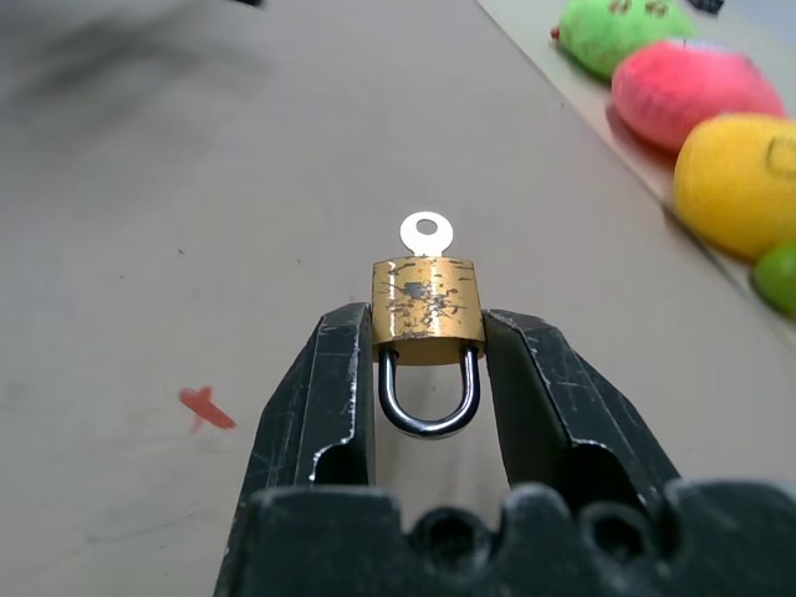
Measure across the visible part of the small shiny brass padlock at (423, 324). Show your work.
Physical span ≈ 2.3 cm
Endpoints: (373, 328), (481, 321)
Apparent span = sqrt((481 - 373)^2 + (328 - 321)^2) = 108 px
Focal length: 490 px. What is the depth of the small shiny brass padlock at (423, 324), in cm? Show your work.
Depth = focal length * physical span / apparent span = 490 * 2.3 / 108 = 10.4 cm
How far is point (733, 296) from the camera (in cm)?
21.5
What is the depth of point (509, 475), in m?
0.090
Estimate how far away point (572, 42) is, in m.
0.328
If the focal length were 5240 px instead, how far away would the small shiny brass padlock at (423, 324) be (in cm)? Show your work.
Depth = focal length * physical span / apparent span = 5240 * 2.3 / 108 = 111.6 cm
